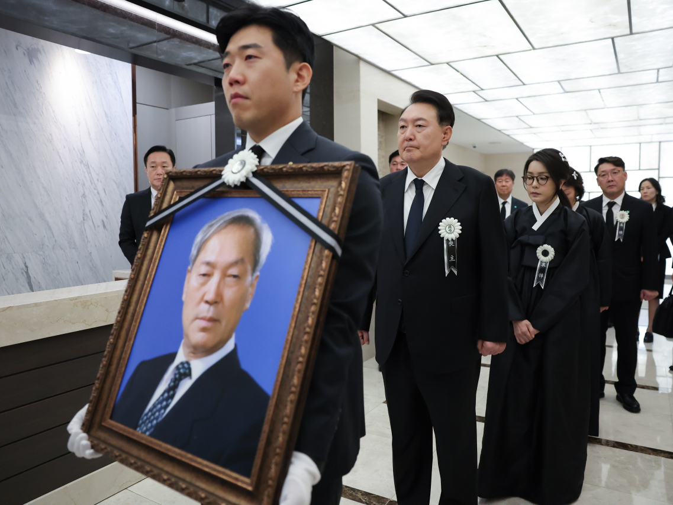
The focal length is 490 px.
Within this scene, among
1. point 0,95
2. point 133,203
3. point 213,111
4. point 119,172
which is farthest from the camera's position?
point 213,111

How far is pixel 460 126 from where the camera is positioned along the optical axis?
34.7 ft

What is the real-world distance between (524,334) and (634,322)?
6.12ft

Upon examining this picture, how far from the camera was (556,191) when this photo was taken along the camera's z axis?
250cm

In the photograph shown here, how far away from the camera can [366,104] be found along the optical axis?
5.90m

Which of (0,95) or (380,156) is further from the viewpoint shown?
(380,156)

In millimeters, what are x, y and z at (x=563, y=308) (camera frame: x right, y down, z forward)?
(1079, 267, 2304)

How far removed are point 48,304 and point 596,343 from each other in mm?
3001

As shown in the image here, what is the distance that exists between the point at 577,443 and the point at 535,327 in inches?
23.9

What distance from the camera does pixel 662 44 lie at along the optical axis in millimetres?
5546

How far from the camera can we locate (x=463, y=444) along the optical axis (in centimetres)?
191

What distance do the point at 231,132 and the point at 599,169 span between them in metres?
3.36

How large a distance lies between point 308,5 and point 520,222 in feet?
10.3

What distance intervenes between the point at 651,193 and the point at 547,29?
2679 millimetres

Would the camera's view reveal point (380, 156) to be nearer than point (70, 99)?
No

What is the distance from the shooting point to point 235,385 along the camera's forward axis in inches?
32.6

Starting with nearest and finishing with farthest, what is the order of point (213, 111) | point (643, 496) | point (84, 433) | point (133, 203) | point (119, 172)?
point (84, 433)
point (643, 496)
point (133, 203)
point (119, 172)
point (213, 111)

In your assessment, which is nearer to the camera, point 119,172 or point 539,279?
point 539,279

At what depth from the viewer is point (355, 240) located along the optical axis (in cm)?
97

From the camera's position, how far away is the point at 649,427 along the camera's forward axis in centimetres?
323

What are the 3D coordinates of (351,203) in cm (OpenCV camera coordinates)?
(3, -9, 88)

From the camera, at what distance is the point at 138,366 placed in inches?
37.4

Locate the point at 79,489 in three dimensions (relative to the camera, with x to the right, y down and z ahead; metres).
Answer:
(-1.23, 1.13, 2.36)
